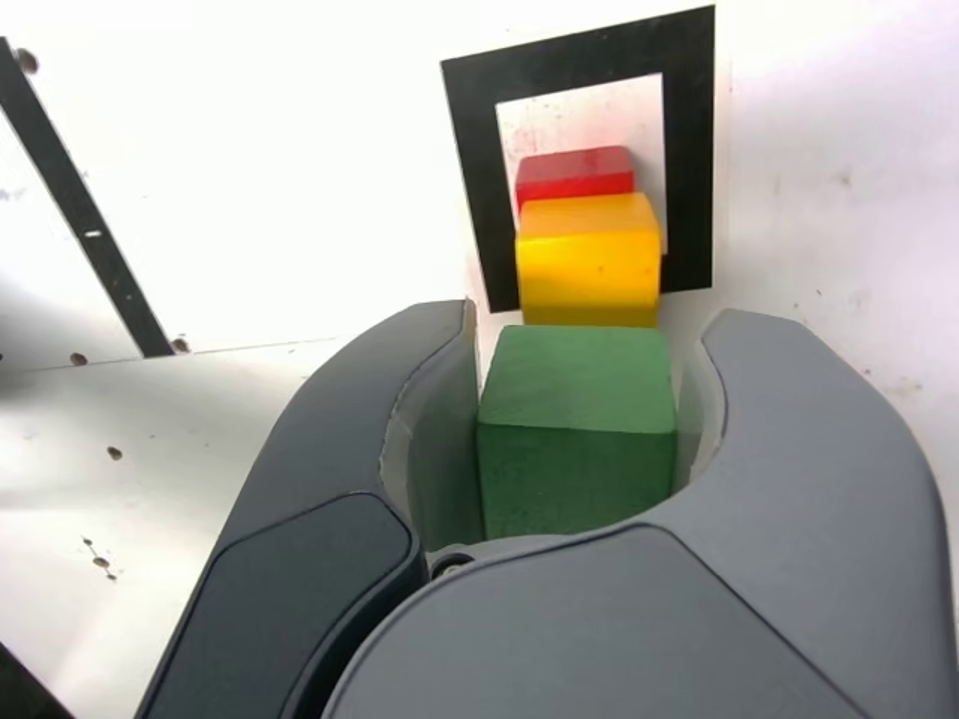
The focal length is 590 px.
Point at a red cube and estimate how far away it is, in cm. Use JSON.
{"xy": [601, 171], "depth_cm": 19.7}
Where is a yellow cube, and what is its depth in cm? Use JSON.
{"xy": [588, 250], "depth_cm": 16.7}
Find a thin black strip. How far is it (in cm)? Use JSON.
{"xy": [114, 283], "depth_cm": 28.7}
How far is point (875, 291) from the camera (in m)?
0.24
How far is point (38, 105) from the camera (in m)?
0.24
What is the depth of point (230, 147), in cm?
24.5
